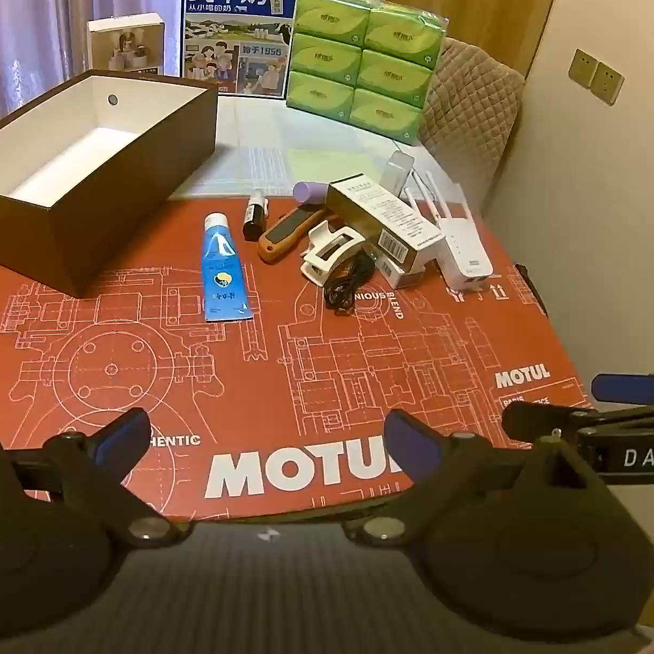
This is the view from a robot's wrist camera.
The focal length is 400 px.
[INFO] closer to viewer the milk carton box at pixel (237, 34) vs the white router at pixel (461, 249): The white router
[INFO] required jaw opening for the blue tube at pixel (221, 271): 4.3 centimetres
[INFO] distance the red MOTUL mat at pixel (278, 362) to the long white carton at pixel (385, 224): 19.3 centimetres
[INFO] 3D distance between the small dark bottle at pixel (254, 220) and the small white box at pixel (125, 42): 43.6 centimetres
